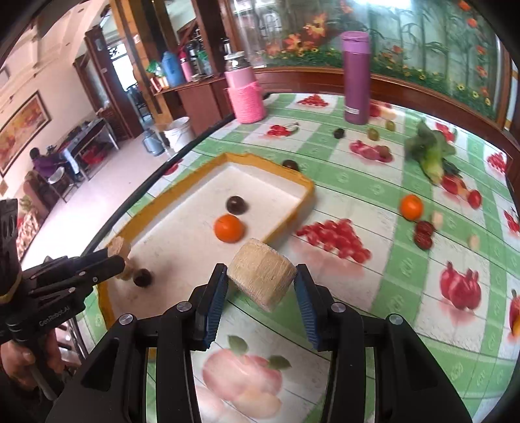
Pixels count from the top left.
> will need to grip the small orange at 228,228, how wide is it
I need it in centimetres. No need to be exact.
4 centimetres
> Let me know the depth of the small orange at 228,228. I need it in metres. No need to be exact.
0.23 metres
